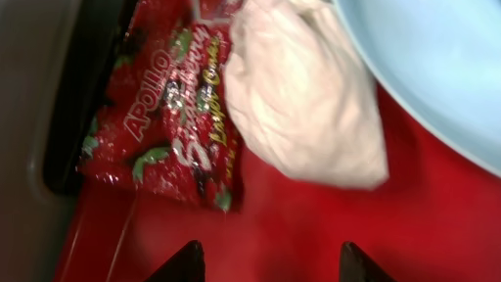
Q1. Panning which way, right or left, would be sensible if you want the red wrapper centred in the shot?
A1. Left.

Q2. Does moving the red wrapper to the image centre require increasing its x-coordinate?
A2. Yes.

